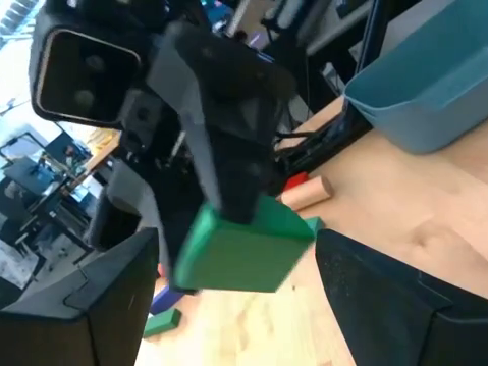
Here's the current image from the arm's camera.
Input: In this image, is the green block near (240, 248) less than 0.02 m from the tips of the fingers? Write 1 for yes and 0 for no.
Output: 1
